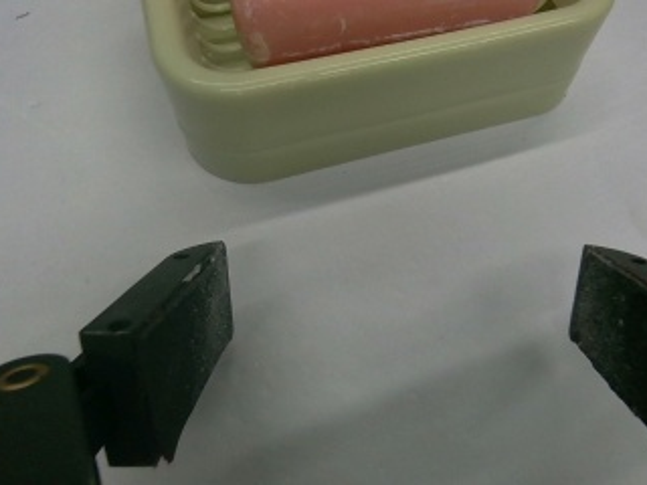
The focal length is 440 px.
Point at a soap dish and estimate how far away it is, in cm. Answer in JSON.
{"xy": [284, 120], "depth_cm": 10.6}
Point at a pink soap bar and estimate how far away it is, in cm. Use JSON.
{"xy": [290, 29], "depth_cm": 9.8}
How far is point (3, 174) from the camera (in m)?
0.122
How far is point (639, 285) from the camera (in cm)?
7.4
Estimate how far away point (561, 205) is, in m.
0.125
